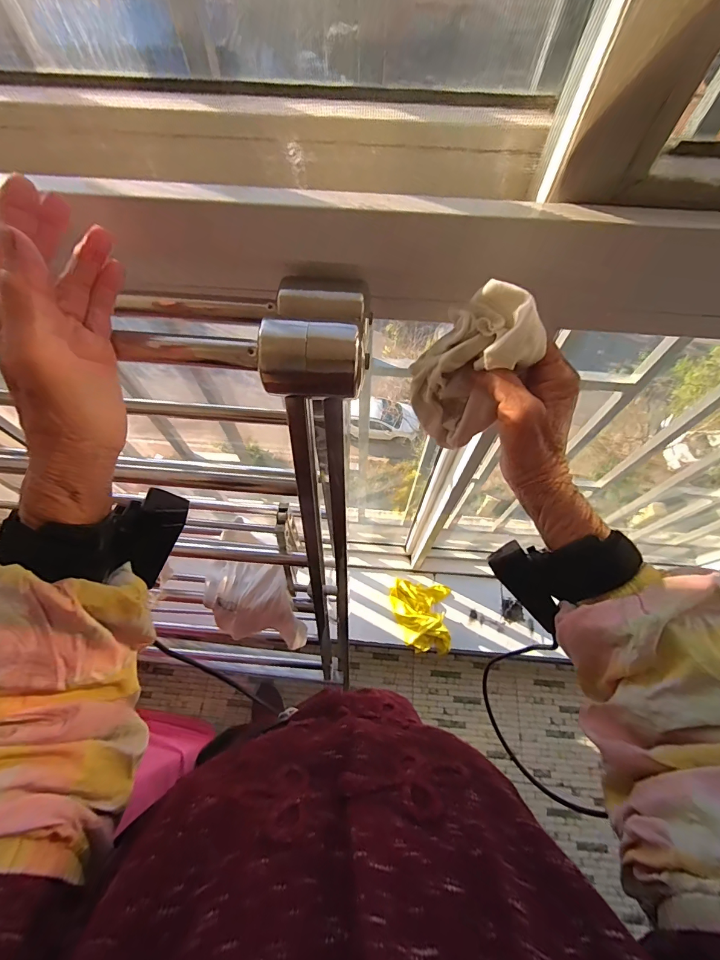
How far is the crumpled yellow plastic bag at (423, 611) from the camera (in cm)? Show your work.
Edges: (420, 582), (420, 653)
True size ≈ 19.7 cm
Apparent size = 653 − 582 = 71 px
Focal length ≈ 390 px
Depth = focal length × true size ÷ apparent size = 390 × 19.7 ÷ 71 = 108.2 cm
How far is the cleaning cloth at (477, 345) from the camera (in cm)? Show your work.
Edges: (534, 300), (421, 427)
True size ≈ 12.4 cm
Apparent size = √((534 − 421)² + (427 − 300)²) = 170 px
Depth = focal length × true size ÷ apparent size = 390 × 12.4 ÷ 170 = 28.4 cm
